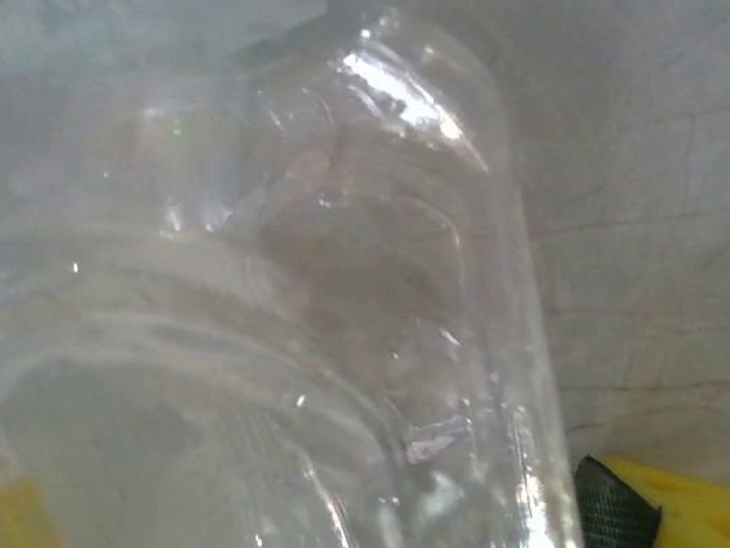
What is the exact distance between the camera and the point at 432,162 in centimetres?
8.2

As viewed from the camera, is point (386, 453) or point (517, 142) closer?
point (517, 142)

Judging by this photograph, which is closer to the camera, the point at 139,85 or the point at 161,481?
the point at 139,85

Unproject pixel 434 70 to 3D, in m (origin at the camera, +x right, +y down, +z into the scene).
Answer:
(0.010, -0.029, 0.077)

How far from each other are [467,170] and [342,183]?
20 mm

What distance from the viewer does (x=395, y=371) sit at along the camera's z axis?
9.5 cm

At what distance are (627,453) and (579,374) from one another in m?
0.017

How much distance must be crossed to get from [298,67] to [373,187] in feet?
0.070

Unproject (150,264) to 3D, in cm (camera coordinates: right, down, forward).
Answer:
(-4.1, -0.2, 10.0)

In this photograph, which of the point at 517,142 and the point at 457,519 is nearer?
the point at 517,142

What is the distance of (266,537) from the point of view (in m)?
0.110

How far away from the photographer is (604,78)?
7.3 cm

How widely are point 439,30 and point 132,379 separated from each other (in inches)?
3.45

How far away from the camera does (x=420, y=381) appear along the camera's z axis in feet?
0.309

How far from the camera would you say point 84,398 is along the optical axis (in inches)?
4.50

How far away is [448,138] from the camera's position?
0.263 feet

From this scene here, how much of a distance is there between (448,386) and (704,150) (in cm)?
5.1

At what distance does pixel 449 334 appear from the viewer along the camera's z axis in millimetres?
91

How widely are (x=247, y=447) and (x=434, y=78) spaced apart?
7.6 centimetres

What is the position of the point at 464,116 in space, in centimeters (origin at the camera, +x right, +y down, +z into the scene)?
(1.4, -2.3, 7.9)

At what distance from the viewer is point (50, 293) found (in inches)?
4.25
